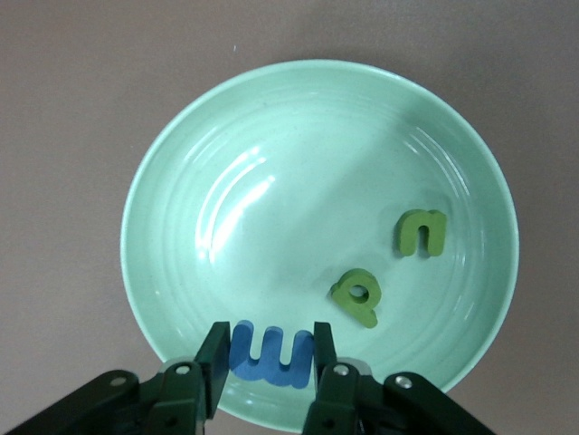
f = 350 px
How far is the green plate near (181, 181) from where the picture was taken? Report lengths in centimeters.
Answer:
18.8 centimeters
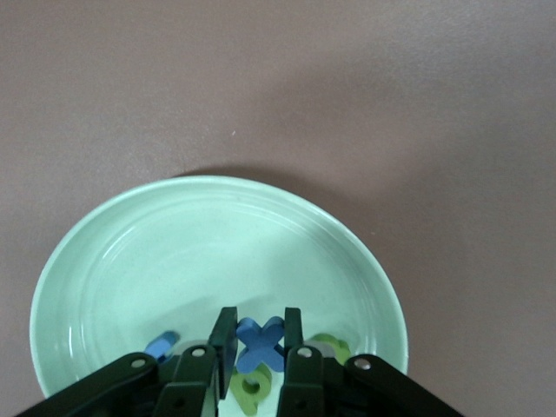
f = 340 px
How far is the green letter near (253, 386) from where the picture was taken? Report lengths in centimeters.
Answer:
20.3 centimeters
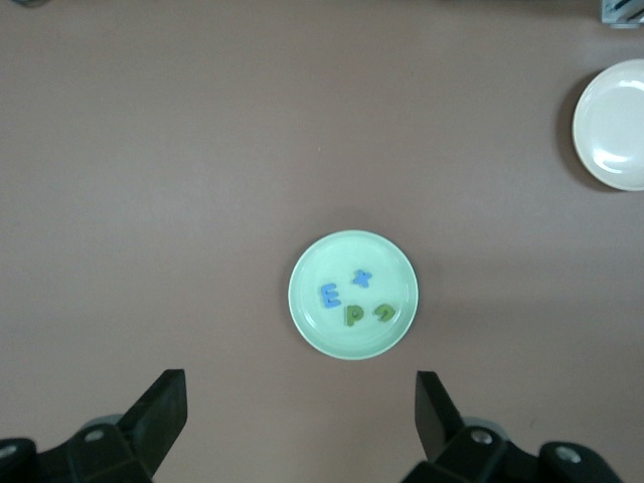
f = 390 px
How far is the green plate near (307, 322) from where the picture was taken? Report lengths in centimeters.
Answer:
61.8 centimeters
